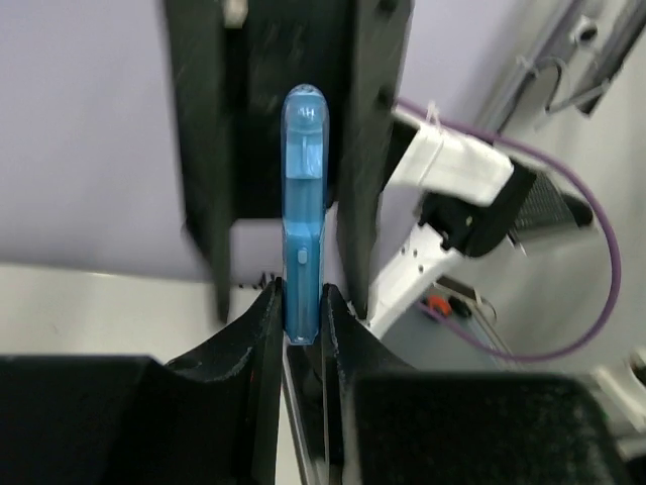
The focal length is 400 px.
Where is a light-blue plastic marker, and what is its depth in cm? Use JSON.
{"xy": [306, 118], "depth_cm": 10.1}
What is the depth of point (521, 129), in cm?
71.9
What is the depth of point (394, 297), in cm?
51.1
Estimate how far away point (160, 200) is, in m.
0.683
